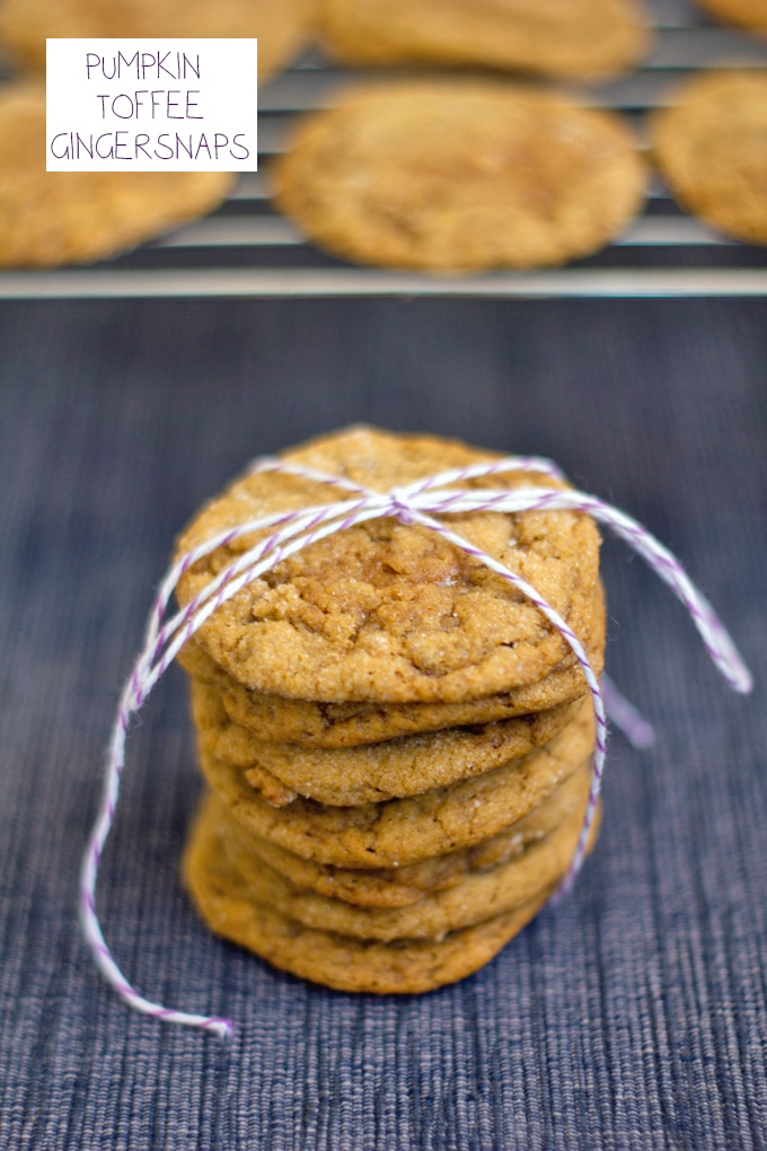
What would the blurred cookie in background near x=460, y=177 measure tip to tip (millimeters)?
I make the blurred cookie in background near x=460, y=177 about 79 millimeters.

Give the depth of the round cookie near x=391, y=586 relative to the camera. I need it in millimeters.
Its depth is about 275 millimeters.

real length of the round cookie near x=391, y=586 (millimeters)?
My estimate is 64 millimeters.

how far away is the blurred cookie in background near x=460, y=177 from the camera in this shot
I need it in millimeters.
Somewhere near 376 millimeters.

